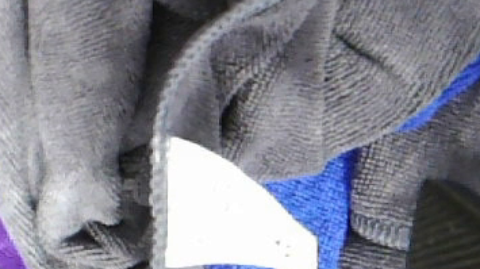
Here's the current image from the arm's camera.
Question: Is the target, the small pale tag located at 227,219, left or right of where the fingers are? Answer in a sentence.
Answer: The small pale tag located at 227,219 lies to the gripper's right.

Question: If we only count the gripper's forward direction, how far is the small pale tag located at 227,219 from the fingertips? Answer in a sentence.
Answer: Looking down the gripper's axis, the fingertips are behind the small pale tag located at 227,219 by 1.6 centimetres.

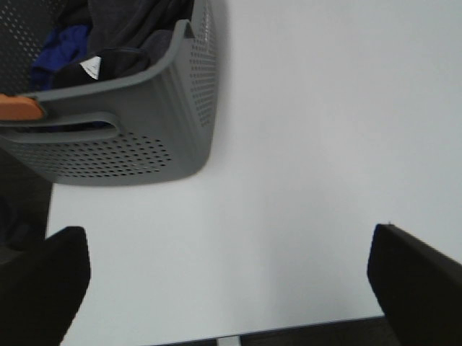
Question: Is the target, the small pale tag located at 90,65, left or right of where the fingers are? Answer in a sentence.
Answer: The small pale tag located at 90,65 lies to the gripper's left.

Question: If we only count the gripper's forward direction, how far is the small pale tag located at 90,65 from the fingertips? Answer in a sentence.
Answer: Looking down the gripper's axis, the fingertips are behind the small pale tag located at 90,65 by 33.6 centimetres.

